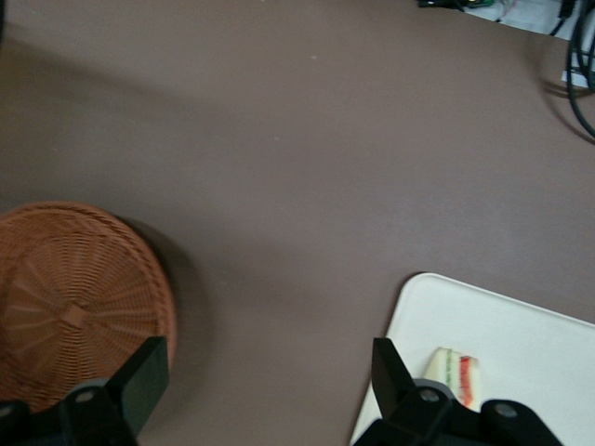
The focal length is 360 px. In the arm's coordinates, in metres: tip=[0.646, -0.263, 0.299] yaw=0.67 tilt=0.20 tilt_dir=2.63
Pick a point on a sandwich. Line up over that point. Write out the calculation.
Sandwich: pixel (458, 376)
Spot straight below the gripper: (307, 274)
Error right in the image: about 0.180 m
Error up in the image: about -0.119 m
Image right, in the arm's axes = (cos(yaw), sin(yaw)) = (cos(0.67), sin(0.67)) = (0.784, 0.621)
Image up, in the arm's axes = (-sin(yaw), cos(yaw)) = (-0.621, 0.784)
Move = error right * image right + error up * image up = 0.180 * (0.784, 0.621) + (-0.119) * (-0.621, 0.784) = (0.215, 0.018) m
Goal = tip + move = (0.646, -0.263) + (0.215, 0.018) = (0.861, -0.245) m
Length of the move = sqrt(0.215^2 + 0.018^2) = 0.216 m
Lined up already (within 0.02 m)? 0.216 >= 0.02, so no
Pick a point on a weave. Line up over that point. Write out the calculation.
Weave: pixel (75, 298)
Spot straight below the gripper: (307, 274)
Error right in the image: about -0.299 m
Error up in the image: about -0.030 m
Image right, in the arm's axes = (cos(yaw), sin(yaw)) = (cos(0.67), sin(0.67)) = (0.784, 0.621)
Image up, in the arm's axes = (-sin(yaw), cos(yaw)) = (-0.621, 0.784)
Move = error right * image right + error up * image up = -0.299 * (0.784, 0.621) + (-0.030) * (-0.621, 0.784) = (-0.216, -0.209) m
Goal = tip + move = (0.646, -0.263) + (-0.216, -0.209) = (0.430, -0.472) m
Length of the move = sqrt((-0.216)^2 + (-0.209)^2) = 0.301 m
Lined up already (within 0.02 m)? 0.301 >= 0.02, so no
